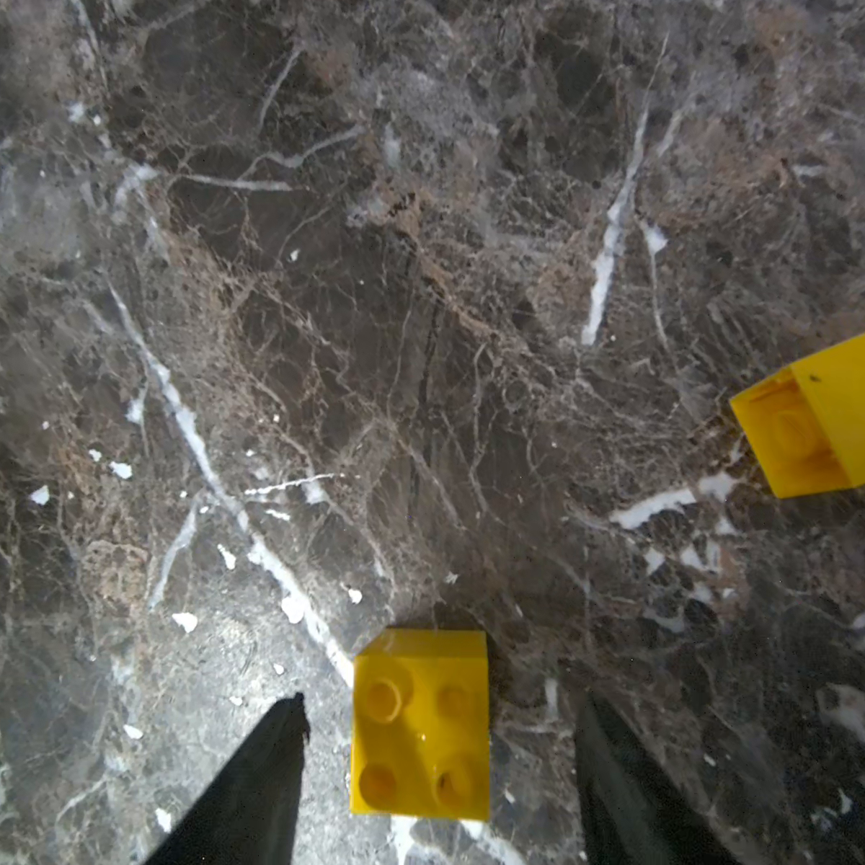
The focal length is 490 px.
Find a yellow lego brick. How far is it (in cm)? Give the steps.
Pixel: (420, 698)
Edges: (353, 722), (488, 726)
Span in pixels = √((488 - 353)² + (726 - 722)²) = 135 px
Actual span ≈ 3.1 cm
Depth = focal length × actual span / span in pixels = 490 × 3.1 / 135 = 11.3 cm
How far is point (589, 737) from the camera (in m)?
0.088
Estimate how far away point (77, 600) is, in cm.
16.3
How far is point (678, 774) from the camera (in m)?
0.138
